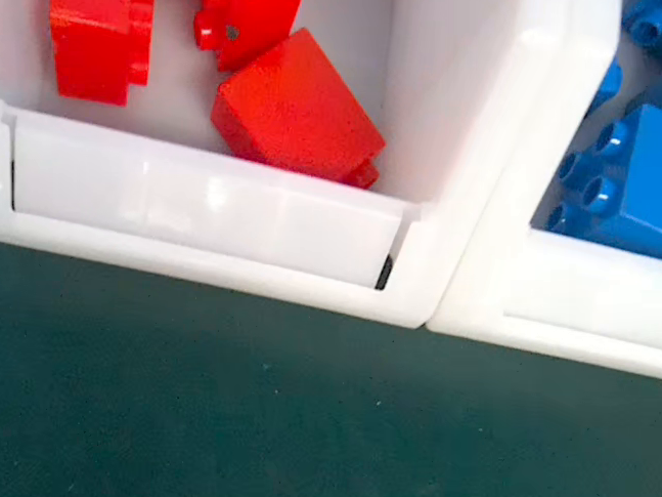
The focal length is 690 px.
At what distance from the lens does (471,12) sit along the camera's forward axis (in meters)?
0.178

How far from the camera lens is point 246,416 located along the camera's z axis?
0.189 m

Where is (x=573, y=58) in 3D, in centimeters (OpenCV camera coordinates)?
(4.6, -3.2, 15.4)

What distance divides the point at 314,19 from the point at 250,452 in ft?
0.414

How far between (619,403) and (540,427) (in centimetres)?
2.8

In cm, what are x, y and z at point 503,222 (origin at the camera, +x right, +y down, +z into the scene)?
(3.8, -0.3, 16.9)

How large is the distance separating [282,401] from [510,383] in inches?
2.81

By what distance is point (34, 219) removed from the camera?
158 mm

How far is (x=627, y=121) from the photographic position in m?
0.216

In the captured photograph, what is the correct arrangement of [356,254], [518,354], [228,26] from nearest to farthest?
[356,254]
[228,26]
[518,354]

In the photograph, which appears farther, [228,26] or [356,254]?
[228,26]

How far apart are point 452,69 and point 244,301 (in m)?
0.077

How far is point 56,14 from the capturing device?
16.9 centimetres

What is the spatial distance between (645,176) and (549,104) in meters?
0.062

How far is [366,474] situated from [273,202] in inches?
3.17

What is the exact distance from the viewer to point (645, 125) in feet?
0.687

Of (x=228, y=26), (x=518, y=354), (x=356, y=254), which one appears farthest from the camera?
(x=518, y=354)

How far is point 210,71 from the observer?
21.4cm

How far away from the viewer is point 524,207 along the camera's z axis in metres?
0.167

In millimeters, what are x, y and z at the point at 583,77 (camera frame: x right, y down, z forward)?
(49, -29, 155)

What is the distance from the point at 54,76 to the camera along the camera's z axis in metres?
0.193
